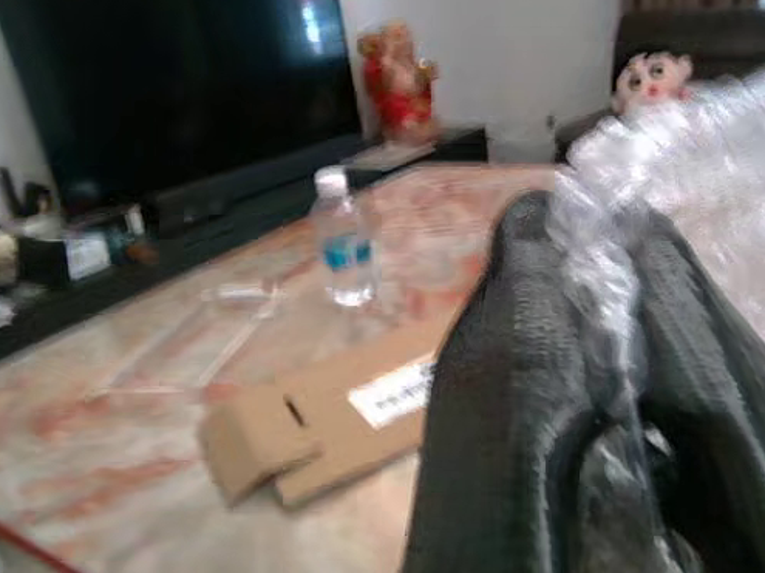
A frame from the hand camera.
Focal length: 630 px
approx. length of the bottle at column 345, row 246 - 14 centimeters
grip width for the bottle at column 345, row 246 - 5 centimeters
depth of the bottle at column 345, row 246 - 61 centimeters
